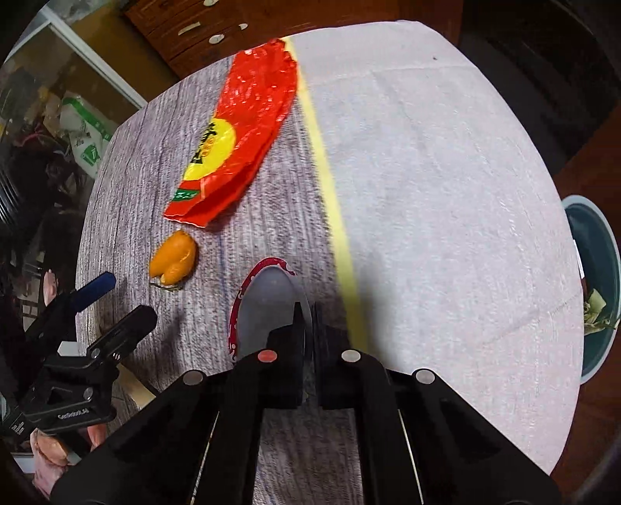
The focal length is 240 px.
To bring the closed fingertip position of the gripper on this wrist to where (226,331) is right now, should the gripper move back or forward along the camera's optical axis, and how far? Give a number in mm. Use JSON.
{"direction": "forward", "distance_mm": 24}

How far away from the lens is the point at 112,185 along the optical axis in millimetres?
245

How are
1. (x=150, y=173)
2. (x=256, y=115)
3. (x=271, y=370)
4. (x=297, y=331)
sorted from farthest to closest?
(x=150, y=173), (x=256, y=115), (x=297, y=331), (x=271, y=370)

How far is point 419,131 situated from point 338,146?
66 millimetres

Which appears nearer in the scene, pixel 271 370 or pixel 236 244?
pixel 271 370

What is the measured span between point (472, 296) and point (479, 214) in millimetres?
55

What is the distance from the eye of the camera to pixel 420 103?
0.16 metres

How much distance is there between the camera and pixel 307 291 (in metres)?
0.15

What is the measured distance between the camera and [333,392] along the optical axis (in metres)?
0.07

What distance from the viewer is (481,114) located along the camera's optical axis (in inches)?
5.60

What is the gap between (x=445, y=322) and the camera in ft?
0.40

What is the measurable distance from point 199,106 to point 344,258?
0.24 m

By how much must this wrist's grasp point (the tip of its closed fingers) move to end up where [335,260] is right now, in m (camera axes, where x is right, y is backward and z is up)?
(0.017, -0.017, 0.031)

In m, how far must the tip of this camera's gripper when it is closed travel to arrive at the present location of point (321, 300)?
0.02

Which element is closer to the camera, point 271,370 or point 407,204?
point 271,370

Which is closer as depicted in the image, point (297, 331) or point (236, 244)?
point (297, 331)

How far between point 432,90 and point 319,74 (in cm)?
11.1

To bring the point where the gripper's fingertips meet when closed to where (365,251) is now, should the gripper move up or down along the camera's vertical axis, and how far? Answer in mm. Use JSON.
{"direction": "up", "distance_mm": 36}

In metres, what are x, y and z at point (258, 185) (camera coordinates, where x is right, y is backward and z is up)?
(-0.037, -0.175, 0.050)

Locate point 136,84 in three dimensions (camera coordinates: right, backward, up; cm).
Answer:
(-72.2, -62.8, 70.3)

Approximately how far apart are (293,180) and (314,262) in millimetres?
63

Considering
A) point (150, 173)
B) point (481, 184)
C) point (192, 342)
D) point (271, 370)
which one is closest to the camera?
point (271, 370)

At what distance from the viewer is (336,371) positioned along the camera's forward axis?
0.07 meters

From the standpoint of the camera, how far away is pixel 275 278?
120 mm

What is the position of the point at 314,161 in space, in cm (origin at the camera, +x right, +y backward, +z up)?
(0.6, -16.8, 6.6)

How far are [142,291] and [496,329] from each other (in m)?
0.28

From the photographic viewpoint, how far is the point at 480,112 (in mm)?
143
